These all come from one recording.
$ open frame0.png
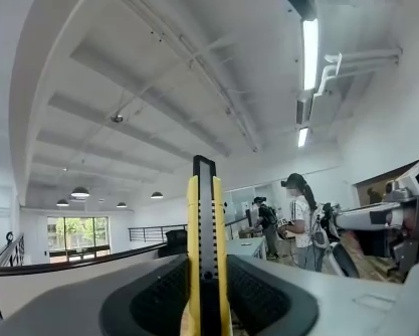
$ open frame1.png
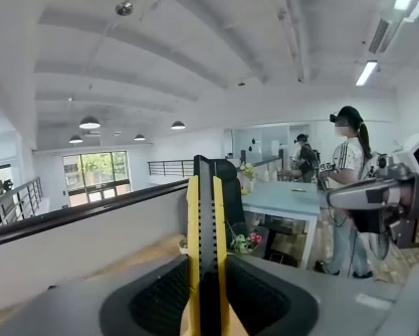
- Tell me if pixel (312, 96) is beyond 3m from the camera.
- yes
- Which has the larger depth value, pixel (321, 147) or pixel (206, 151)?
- pixel (206, 151)
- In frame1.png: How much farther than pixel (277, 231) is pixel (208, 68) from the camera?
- 3.32m
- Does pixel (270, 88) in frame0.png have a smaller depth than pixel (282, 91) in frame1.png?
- yes
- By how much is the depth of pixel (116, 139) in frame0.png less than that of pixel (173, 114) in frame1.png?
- 3.02m
